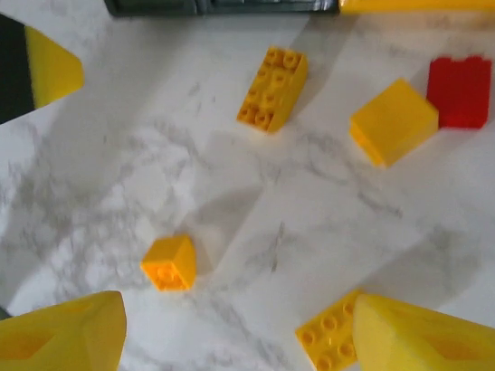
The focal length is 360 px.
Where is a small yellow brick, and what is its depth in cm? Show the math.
Pixel: (170, 261)
Edge pixels: (141, 262), (196, 262)
Apparent span = 196 - 141 = 55 px
True span: about 4.2 cm
Depth = focal length * true span / apparent span = 360 * 4.2 / 55 = 27.5 cm
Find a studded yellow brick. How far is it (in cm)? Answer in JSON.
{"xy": [338, 343], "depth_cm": 20.3}
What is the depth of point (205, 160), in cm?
30.3
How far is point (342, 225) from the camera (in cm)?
23.7
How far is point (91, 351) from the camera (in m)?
0.074
